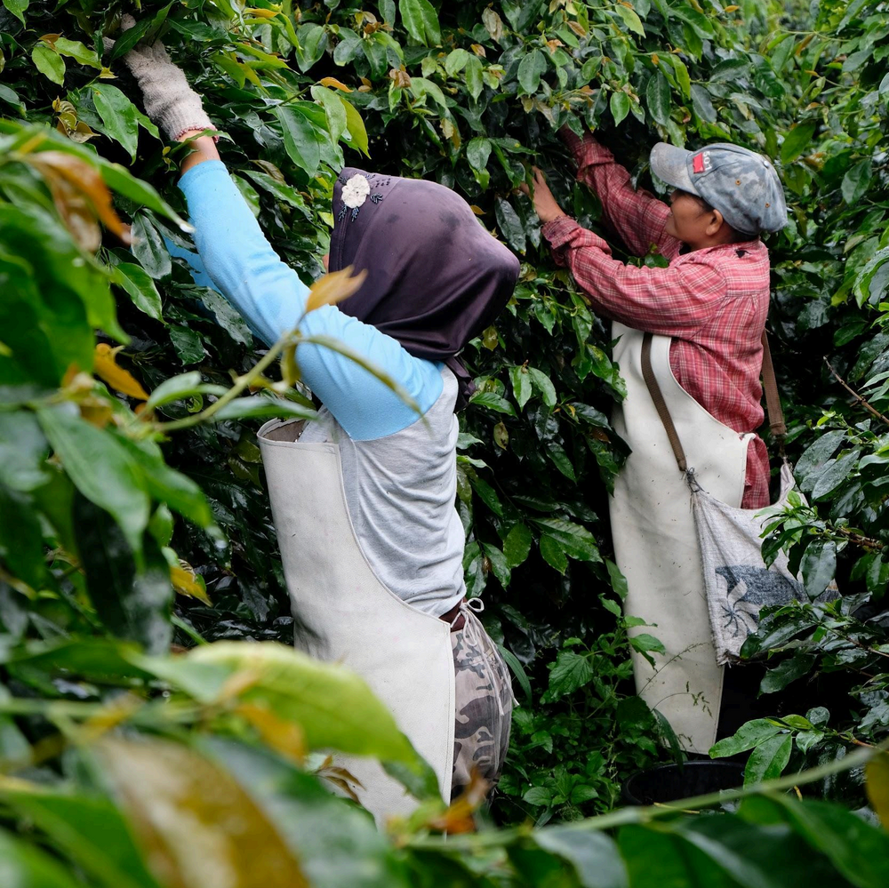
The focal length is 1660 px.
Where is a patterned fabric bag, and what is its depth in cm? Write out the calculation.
Position in the image: (735, 535)
Endpoints: (650, 335), (740, 660)
Size in the image = sqrt((740 - 650)^2 + (660 - 335)^2) = 337 px
True size ≈ 64.1 cm
Distance from the camera = focal length * true size / size in the image = 1660 * 64.1 / 337 = 315.7 cm
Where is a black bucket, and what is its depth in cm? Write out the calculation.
Position in the image: (681, 781)
Endpoints: (620, 791), (743, 772)
Size in the image = sqrt((743 - 620)^2 + (791 - 772)^2) = 124 px
True size ≈ 23.3 cm
Distance from the camera = focal length * true size / size in the image = 1660 * 23.3 / 124 = 311.9 cm
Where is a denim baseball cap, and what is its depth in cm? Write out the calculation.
Position in the image: (727, 183)
Endpoints: (654, 148), (786, 212)
Size in the image = sqrt((786 - 654)^2 + (212 - 148)^2) = 147 px
True size ≈ 27.9 cm
Distance from the camera = focal length * true size / size in the image = 1660 * 27.9 / 147 = 315.1 cm
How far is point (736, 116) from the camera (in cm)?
351.5
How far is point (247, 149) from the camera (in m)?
2.478
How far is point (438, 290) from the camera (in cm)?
234.9
